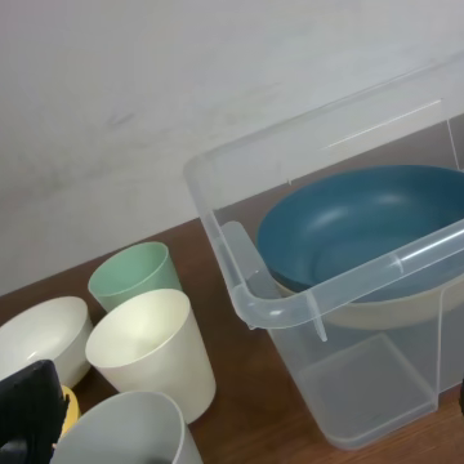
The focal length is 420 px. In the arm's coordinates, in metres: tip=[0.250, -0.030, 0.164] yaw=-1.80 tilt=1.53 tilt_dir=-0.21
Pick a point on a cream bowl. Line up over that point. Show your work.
Cream bowl: at (47, 334)
Where the gripper would land: below the image
Gap right in the image ≈ -0.291 m
Gap up in the image ≈ 0.267 m
Image right, in the arm's axes = (cos(yaw), sin(yaw)) = (cos(-1.80), sin(-1.80)) = (-0.227, -0.974)
Image up, in the arm's axes = (-sin(yaw), cos(yaw)) = (0.974, -0.227)
Move = gap right × image right + gap up × image up = -0.291 × (-0.227, -0.974) + 0.267 × (0.974, -0.227) = (0.326, 0.223) m
Target = tip + move = (0.250, -0.030) + (0.326, 0.223) = (0.576, 0.193) m
Length of the move = √(0.326² + 0.223²) = 0.395 m
Lined up already (within 0.02 m)? 0.395 ≥ 0.02, so no
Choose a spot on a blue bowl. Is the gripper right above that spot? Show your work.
Blue bowl: at (364, 212)
Where the gripper would land: below the image
Gap right in the image ≈ 0.061 m
Gap up in the image ≈ 0.320 m
Image right, in the arm's axes = (cos(yaw), sin(yaw)) = (cos(-1.80), sin(-1.80)) = (-0.227, -0.974)
Image up, in the arm's axes = (-sin(yaw), cos(yaw)) = (0.974, -0.227)
Move = gap right × image right + gap up × image up = 0.061 × (-0.227, -0.974) + 0.320 × (0.974, -0.227) = (0.298, -0.132) m
Target = tip + move = (0.250, -0.030) + (0.298, -0.132) = (0.548, -0.162) m
Length of the move = √(0.298² + (-0.132)²) = 0.326 m
Lined up (within 0.02 m)? 0.326 ≥ 0.02, so no
